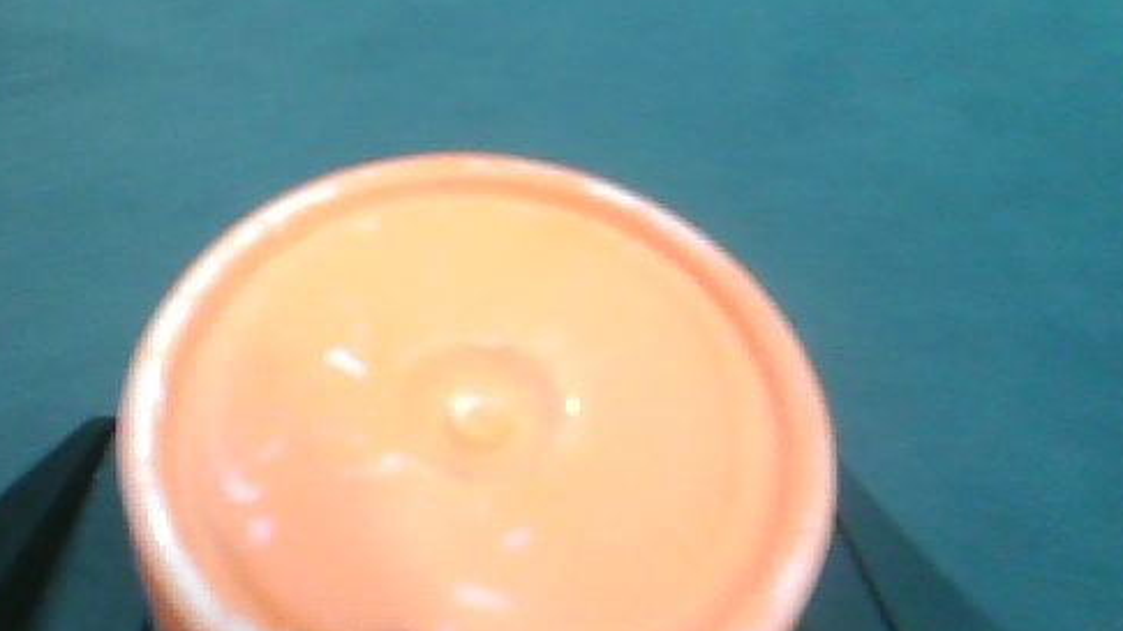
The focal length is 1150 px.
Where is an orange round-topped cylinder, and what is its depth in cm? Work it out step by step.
Location: (479, 456)
Endpoints: (121, 461), (833, 461)
Span in the image = 833 - 121 = 712 px
Actual span ≈ 4.8 cm
Depth = focal length × actual span / span in the image = 1150 × 4.8 / 712 = 7.8 cm
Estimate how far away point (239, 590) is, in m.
0.072
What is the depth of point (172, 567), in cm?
7.2
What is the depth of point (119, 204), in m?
0.495
